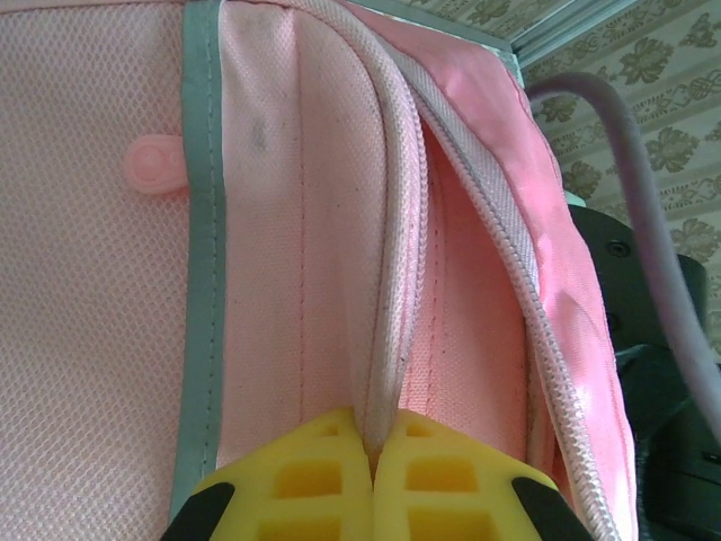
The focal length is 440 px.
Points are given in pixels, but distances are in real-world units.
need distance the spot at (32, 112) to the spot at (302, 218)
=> I get 6.8 cm.
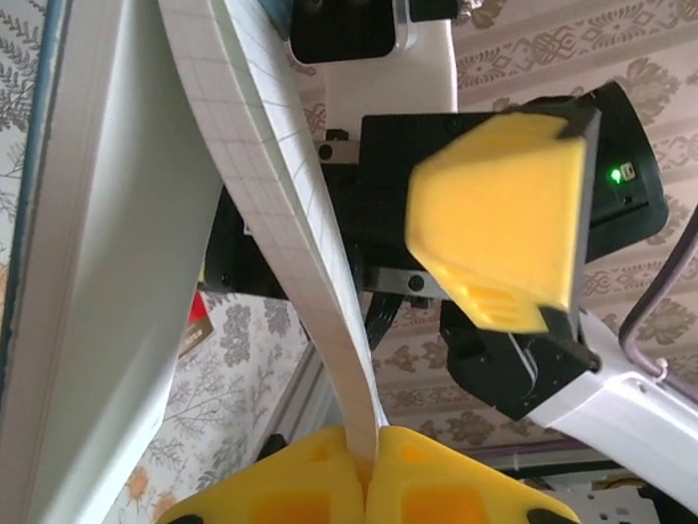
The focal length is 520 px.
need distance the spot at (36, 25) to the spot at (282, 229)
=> I get 40.1 cm.
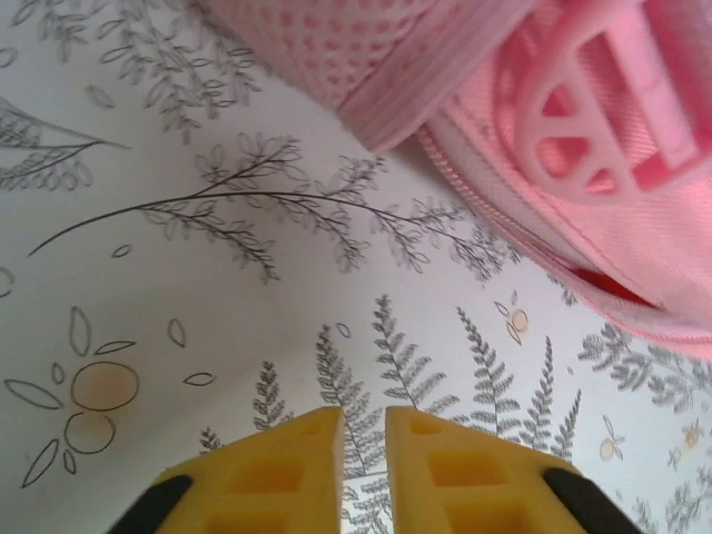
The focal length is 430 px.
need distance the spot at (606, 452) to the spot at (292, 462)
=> I get 15.7 cm.
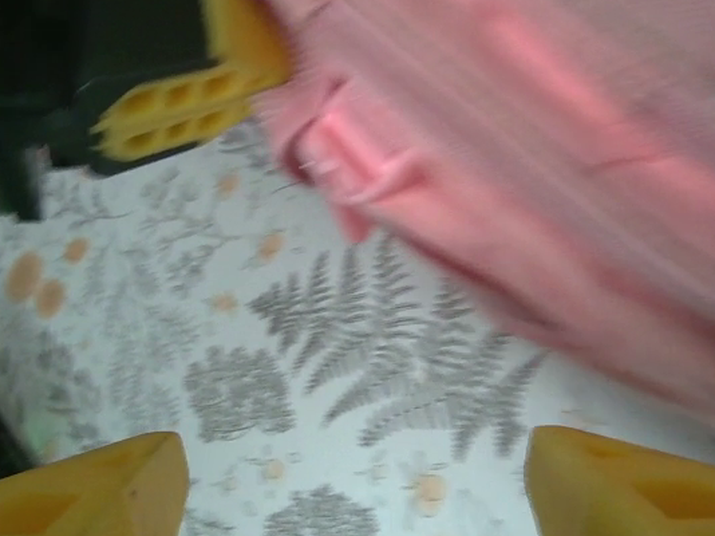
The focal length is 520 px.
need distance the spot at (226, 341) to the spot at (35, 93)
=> I get 19.3 cm.
